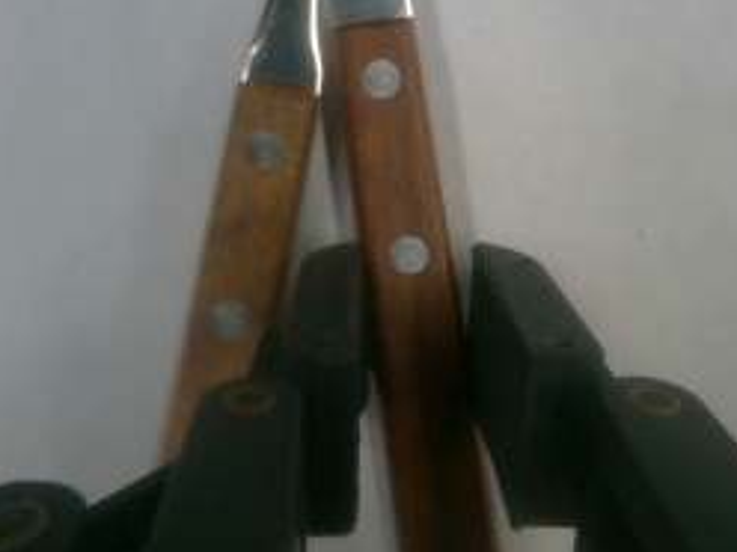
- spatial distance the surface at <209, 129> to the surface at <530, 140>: 56 millimeters
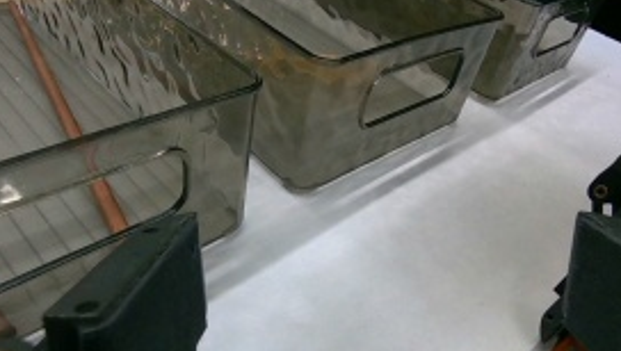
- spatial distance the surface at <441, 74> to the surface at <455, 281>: 153 millimeters
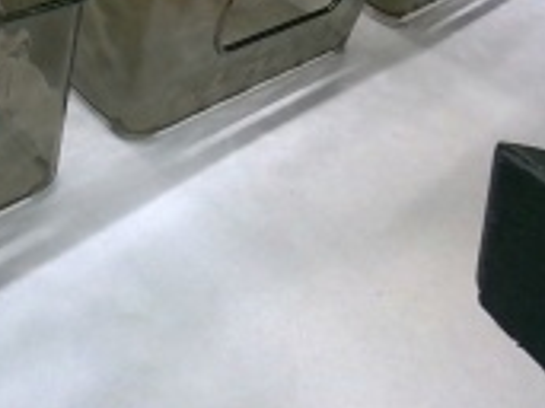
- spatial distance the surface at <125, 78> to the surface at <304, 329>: 105 millimeters
